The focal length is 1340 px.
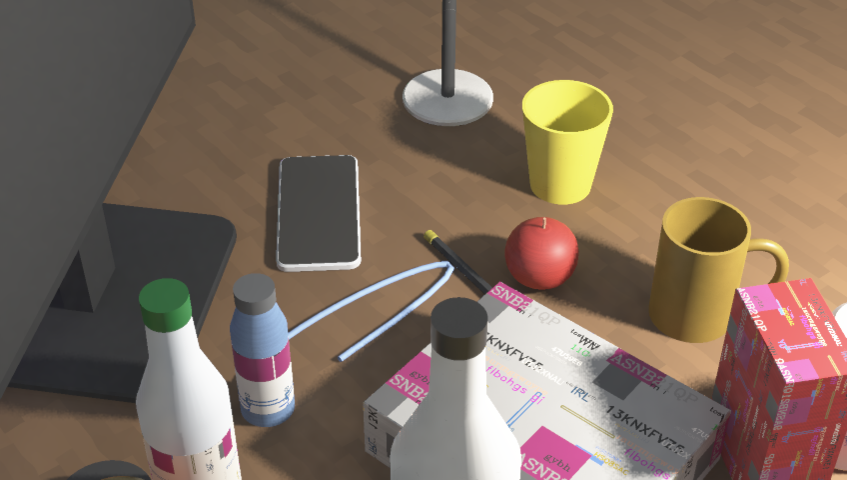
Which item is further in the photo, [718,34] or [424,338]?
[718,34]

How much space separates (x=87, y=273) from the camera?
1.087 metres

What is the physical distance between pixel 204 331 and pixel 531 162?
33.2 centimetres

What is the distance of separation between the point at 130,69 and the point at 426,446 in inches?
19.95

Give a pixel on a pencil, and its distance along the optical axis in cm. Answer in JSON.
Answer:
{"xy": [456, 261], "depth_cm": 115.8}

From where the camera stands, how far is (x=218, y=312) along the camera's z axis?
1.125 m

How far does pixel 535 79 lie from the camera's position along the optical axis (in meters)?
1.374

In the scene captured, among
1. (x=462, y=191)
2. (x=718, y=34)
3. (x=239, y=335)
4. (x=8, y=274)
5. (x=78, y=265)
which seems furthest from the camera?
(x=718, y=34)

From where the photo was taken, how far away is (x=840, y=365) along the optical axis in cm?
88.3

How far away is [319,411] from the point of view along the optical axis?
3.427ft

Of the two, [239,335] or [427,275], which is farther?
[427,275]

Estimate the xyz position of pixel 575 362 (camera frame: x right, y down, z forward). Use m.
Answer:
(0.114, 0.092, 1.005)

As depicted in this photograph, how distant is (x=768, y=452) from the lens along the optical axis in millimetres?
920

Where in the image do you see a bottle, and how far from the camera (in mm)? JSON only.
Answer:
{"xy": [182, 394], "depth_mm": 841}

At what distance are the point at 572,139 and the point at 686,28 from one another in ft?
1.147

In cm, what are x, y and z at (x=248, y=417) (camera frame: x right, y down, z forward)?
(-13.5, 13.7, 103.2)

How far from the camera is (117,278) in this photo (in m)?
1.141

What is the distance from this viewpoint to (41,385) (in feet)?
3.455

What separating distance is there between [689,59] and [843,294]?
1.178ft
